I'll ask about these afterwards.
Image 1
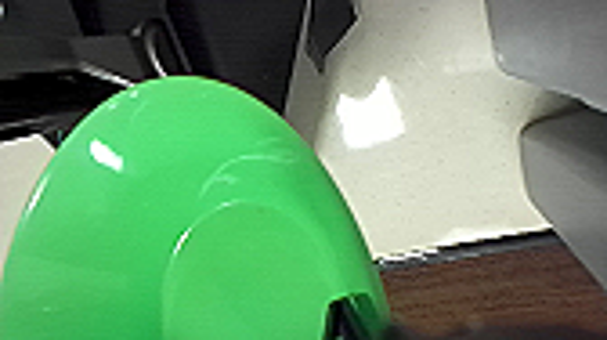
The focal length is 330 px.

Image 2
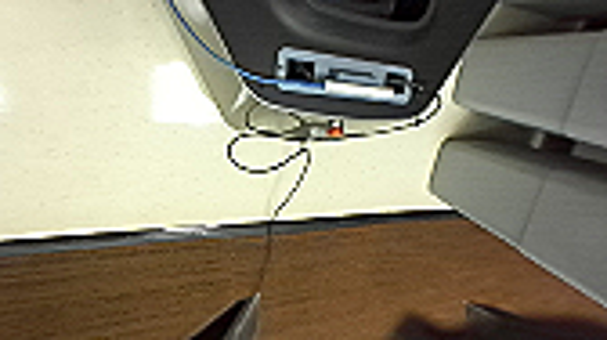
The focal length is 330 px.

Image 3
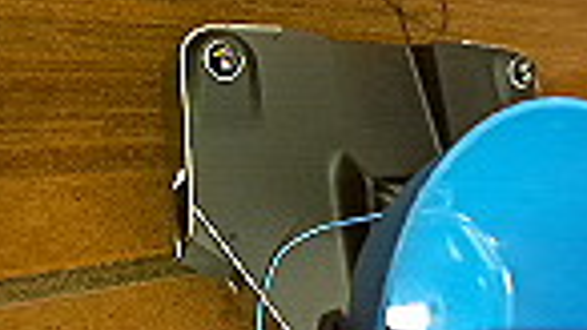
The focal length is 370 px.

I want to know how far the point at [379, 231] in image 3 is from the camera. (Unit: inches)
5.5

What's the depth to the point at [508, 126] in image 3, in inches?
5.5

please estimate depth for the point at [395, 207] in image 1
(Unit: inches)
32.3

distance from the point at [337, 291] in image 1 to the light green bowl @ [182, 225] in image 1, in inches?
3.9

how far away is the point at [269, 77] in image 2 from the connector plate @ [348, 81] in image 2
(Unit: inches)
4.1

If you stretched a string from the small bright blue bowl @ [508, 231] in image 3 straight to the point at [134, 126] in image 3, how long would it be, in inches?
26.9

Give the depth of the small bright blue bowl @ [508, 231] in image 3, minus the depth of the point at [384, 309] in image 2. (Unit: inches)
-41.3

